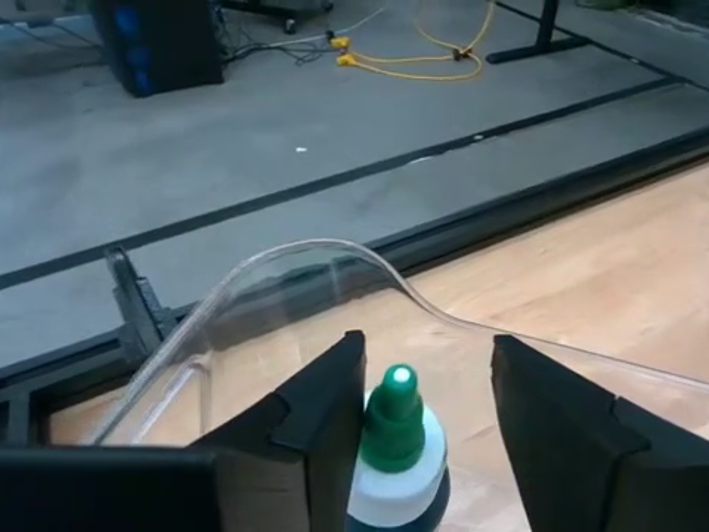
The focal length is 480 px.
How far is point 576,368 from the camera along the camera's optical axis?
235mm

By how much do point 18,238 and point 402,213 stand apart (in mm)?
1290

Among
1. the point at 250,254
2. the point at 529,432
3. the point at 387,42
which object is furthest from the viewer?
the point at 387,42

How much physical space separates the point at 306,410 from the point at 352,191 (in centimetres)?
175.3

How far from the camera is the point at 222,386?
236 millimetres

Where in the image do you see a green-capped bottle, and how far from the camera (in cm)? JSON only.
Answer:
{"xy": [398, 429], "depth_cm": 9.7}

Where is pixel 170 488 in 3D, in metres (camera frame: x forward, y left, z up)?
(0.036, 0.014, -0.017)

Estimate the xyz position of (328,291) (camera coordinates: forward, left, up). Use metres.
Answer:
(0.271, 0.014, -0.015)

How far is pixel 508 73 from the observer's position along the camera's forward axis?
99.68 inches

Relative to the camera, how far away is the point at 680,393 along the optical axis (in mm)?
222

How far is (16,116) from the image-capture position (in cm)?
226.3

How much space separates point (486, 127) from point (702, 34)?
199.3 centimetres

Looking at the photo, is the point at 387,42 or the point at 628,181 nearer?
the point at 628,181

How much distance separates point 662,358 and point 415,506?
0.645ft

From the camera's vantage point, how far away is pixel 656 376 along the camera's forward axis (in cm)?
23.0

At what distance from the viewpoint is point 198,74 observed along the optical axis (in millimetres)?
2433

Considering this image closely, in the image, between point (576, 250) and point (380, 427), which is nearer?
point (380, 427)

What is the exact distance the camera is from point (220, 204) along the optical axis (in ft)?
5.749
